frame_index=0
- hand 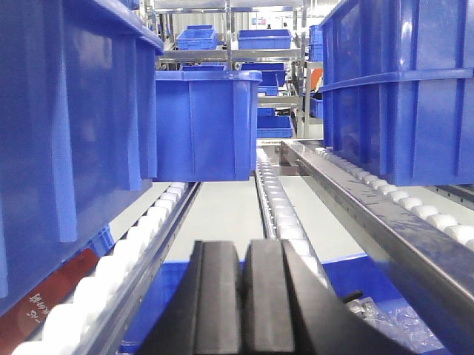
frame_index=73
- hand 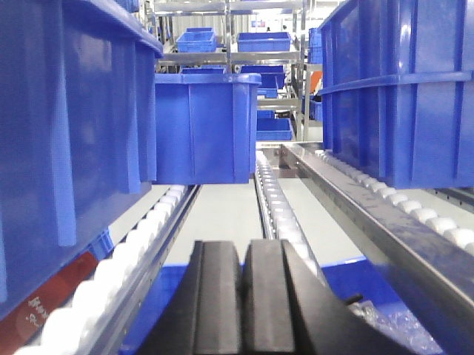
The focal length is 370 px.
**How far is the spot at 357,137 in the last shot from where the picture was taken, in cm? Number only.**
68

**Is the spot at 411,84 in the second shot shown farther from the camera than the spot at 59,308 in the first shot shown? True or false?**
true

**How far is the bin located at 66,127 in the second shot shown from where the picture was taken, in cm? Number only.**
22

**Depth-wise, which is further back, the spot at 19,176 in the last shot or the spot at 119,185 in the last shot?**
spot at 119,185 in the last shot

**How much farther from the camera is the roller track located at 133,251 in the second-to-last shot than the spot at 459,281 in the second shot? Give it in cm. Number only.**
10

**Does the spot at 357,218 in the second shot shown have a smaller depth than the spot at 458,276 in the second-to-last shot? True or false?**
false

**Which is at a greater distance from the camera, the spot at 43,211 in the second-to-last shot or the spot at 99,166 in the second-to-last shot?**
spot at 99,166 in the second-to-last shot

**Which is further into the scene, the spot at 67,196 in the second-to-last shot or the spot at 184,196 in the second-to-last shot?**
spot at 184,196 in the second-to-last shot

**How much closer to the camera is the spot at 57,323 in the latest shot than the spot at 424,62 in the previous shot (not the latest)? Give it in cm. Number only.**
30

